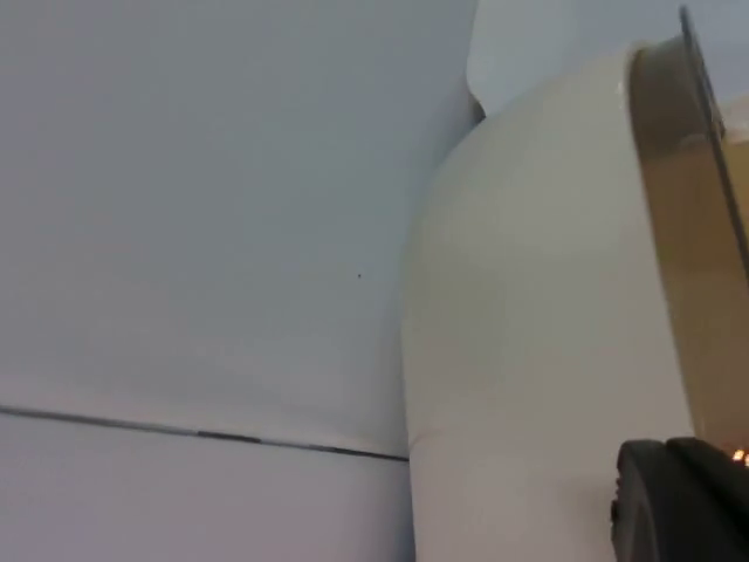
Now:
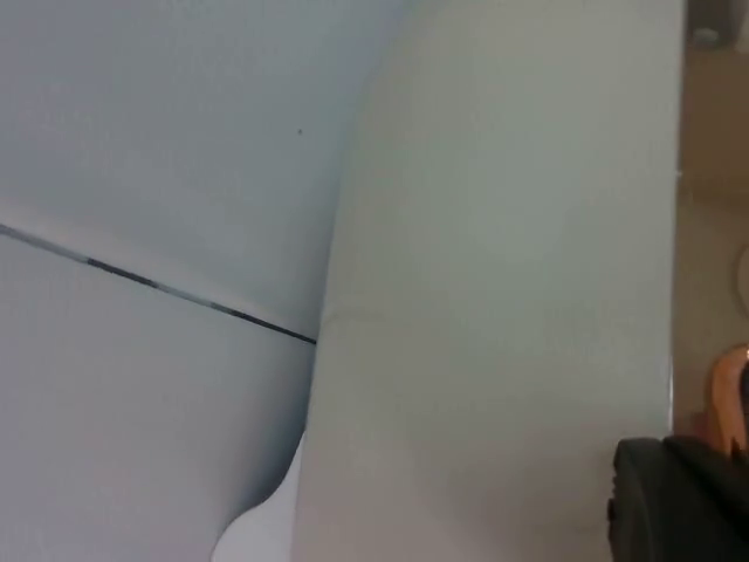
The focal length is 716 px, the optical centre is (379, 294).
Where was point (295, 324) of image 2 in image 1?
[388, 448]
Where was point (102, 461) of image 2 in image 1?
out of view
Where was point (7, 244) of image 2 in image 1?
[130, 434]
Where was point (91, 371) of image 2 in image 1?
[215, 531]
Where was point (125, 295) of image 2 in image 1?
[233, 456]
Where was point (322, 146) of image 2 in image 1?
[380, 278]
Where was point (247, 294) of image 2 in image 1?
[338, 428]
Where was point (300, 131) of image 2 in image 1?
[358, 271]
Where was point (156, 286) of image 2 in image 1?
[258, 441]
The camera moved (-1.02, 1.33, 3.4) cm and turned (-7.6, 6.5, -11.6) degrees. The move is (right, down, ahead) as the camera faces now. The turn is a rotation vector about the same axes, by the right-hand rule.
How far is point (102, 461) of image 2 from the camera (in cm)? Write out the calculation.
Same point in image 1: out of view, so can't triangulate
Depth by eye ≈ 36.8 cm
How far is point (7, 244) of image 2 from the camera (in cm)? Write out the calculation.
Same point in image 1: (130, 434)
Lens distortion: small
With the camera's turn undone = (130, 434) rotated by (7.6, -6.5, 11.6) degrees = (24, 279)
Parallax in y = 279 − 244 = 35 px
Pixels from centre = 279 − 294 = -15 px
Depth = (focal length × move down − pixels from centre × move ahead) ÷ parallax = (716 × 1.33 − (-15) × 3.4) ÷ 35 = (952.28 − (-51)) ÷ 35 = 1003.28 ÷ 35 = 28.7 cm
